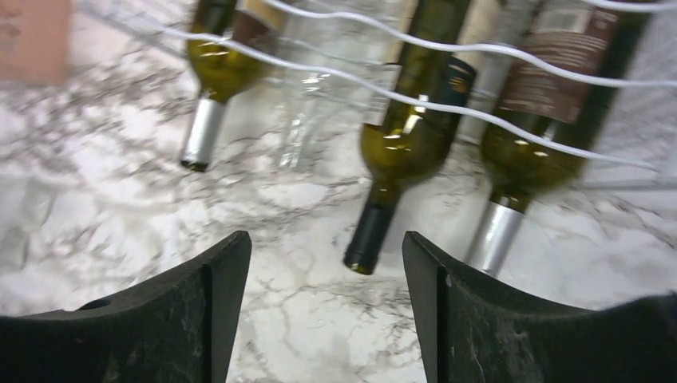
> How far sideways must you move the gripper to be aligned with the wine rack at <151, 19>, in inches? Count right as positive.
-8
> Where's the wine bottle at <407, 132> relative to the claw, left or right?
right
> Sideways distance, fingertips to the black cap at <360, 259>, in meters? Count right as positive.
+0.02
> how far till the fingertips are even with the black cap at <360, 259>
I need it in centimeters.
6
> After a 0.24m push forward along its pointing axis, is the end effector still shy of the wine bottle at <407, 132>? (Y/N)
N
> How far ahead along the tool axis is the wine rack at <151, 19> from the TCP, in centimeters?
33
